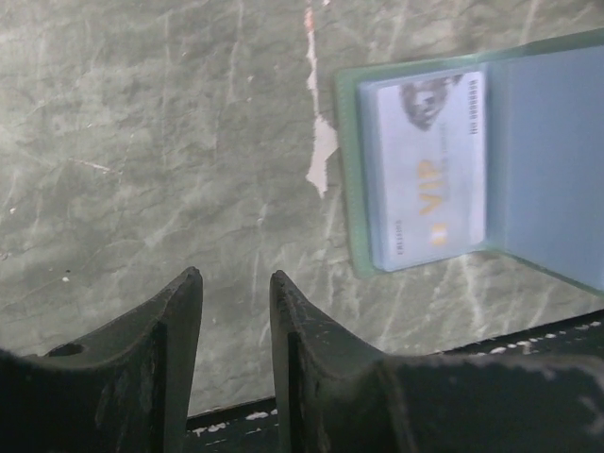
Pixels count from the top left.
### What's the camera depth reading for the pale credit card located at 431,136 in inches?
7.6

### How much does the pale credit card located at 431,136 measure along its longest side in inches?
3.5

